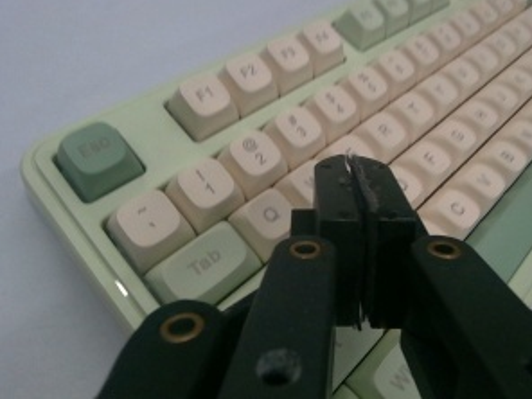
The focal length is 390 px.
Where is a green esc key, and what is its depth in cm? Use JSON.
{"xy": [97, 160], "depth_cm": 10.9}
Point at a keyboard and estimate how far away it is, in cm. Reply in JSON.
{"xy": [484, 74], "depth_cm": 17.7}
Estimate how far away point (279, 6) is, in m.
0.23
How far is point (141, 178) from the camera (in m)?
0.12
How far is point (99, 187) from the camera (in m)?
0.11
